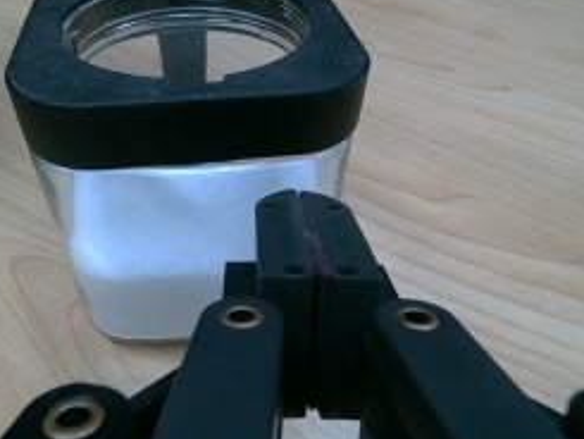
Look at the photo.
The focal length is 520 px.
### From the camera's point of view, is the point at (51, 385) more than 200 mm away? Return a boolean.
False

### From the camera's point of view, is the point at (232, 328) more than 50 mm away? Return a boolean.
True

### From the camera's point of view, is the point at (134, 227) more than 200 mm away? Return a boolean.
False

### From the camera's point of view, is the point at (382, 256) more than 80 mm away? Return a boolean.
True

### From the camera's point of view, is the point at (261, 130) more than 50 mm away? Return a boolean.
True

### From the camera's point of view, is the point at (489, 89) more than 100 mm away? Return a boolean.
True

